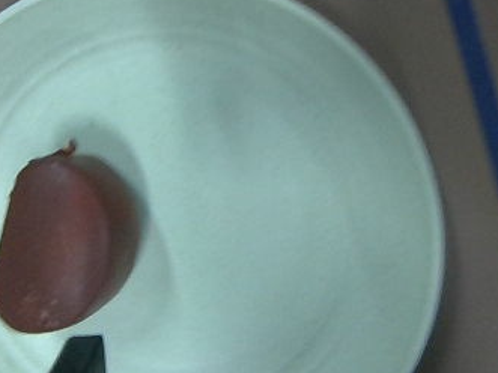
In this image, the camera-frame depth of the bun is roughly 0.232 m.
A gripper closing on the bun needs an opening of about 0.047 m.
